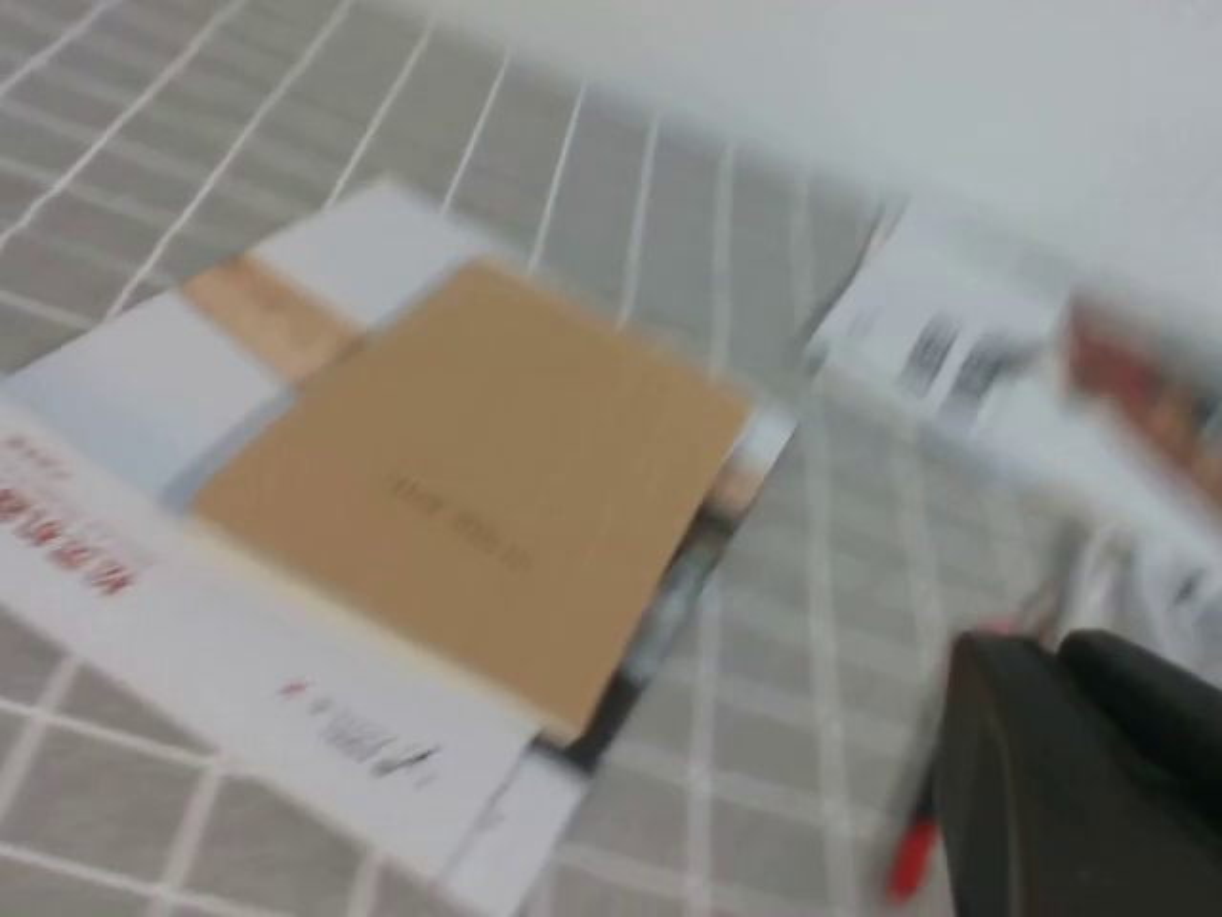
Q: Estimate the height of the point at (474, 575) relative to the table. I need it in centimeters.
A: 1.6
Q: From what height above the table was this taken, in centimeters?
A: 29.9
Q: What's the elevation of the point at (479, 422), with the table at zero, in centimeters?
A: 1.7
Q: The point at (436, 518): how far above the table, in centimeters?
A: 1.8
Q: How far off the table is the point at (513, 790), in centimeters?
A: 0.0
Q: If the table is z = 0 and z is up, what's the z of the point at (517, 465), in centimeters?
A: 1.7
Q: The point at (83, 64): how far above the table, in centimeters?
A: 0.0
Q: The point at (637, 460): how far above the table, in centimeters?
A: 1.5
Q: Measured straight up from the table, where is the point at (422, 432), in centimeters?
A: 1.7
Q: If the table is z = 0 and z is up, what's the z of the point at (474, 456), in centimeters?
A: 1.7
